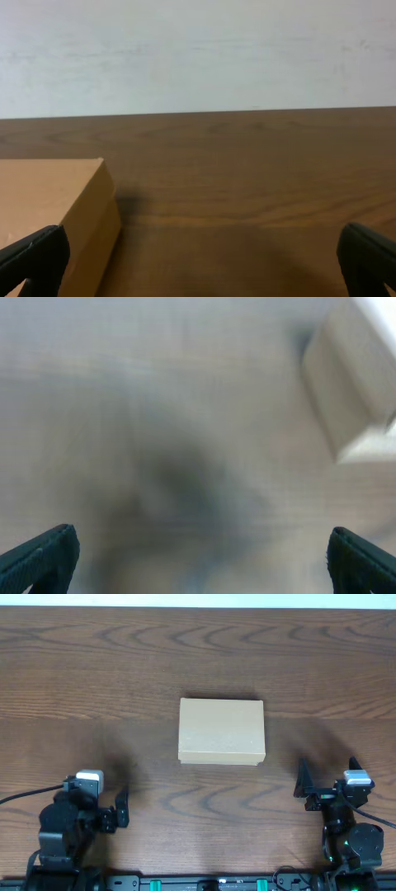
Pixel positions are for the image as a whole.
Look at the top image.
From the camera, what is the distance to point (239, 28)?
1.708 ft

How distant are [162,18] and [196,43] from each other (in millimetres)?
79

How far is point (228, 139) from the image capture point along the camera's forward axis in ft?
1.664

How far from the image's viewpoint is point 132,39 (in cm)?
53.3

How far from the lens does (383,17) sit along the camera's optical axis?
50.6 cm

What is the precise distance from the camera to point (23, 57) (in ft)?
1.831

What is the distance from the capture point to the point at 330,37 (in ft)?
1.727

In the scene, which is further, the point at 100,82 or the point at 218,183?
the point at 100,82

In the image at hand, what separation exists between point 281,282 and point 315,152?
259mm

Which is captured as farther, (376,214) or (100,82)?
(100,82)

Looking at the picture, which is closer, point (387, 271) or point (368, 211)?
point (387, 271)

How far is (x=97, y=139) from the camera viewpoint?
1.734 ft

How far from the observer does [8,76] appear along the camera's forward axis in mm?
580

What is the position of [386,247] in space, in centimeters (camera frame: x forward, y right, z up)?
(6.9, 4.9, -2.6)

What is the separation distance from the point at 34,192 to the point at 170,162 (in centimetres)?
23.5

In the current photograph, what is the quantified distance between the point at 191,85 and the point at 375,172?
0.374 meters

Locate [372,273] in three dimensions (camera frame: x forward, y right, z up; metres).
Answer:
(0.076, 0.050, -0.036)
